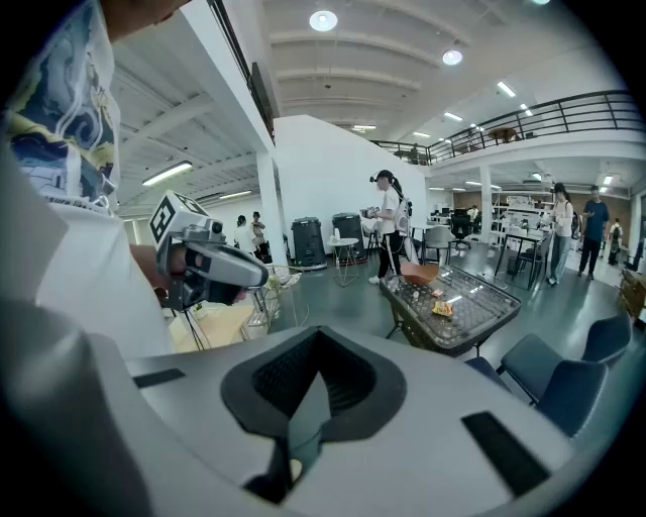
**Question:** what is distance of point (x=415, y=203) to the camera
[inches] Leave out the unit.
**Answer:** 147.2

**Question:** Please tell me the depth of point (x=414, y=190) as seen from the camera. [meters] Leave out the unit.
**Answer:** 3.655

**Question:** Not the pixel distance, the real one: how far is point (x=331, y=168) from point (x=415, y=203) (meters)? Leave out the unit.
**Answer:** 2.494

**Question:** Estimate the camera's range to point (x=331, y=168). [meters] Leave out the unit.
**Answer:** 3.324

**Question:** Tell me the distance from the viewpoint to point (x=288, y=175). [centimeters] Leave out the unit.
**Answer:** 329.5

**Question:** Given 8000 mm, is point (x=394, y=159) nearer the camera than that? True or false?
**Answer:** true

